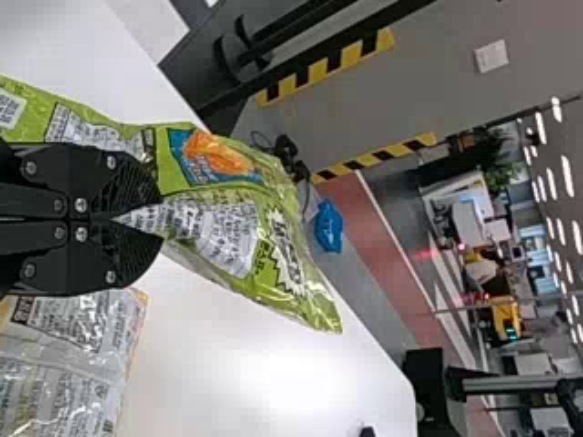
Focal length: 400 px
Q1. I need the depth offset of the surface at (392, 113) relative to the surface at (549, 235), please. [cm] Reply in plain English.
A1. Depth difference is -844 centimeters.

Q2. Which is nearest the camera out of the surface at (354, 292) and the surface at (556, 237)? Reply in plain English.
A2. The surface at (354, 292) is the nearer one.

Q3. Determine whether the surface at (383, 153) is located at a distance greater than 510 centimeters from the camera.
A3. no

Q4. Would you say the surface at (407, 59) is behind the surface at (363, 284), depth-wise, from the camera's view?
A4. no

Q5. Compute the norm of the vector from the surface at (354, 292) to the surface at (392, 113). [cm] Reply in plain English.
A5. Around 125 centimeters.

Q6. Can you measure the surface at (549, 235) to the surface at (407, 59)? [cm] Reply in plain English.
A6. approx 1074 centimeters

